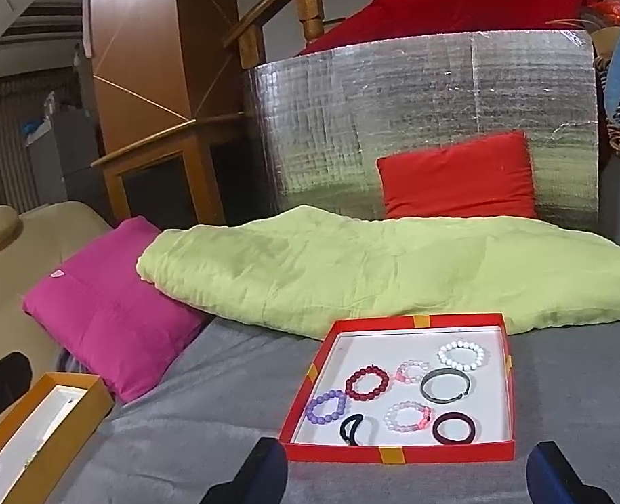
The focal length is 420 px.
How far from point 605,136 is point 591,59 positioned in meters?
0.223

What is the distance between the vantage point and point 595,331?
51.1 cm

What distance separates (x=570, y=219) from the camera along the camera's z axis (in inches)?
39.04

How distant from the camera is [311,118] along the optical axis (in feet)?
3.923

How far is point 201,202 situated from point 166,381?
640 mm

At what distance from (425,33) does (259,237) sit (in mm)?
706

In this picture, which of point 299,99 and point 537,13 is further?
point 299,99

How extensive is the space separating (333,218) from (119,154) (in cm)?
73.3

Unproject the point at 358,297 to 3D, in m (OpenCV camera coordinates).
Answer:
(0.077, 0.072, 0.652)

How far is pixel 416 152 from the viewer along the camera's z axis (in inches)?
43.53

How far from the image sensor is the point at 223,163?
121.9 cm

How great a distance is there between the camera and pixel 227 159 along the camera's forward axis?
1239mm

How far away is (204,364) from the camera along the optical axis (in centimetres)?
68.6

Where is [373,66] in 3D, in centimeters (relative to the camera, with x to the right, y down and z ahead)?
(14.7, -52.1, 107.3)

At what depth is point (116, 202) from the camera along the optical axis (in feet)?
4.227

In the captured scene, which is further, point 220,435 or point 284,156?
point 284,156

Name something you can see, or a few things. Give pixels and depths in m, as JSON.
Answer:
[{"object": "red cushion", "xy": [458, 178], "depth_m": 1.029}, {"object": "red tray", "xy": [397, 456], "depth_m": 0.385}, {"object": "green blanket", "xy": [390, 269], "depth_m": 0.672}, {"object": "pink cushion", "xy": [112, 310], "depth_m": 0.729}]

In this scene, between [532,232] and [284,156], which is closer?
[532,232]
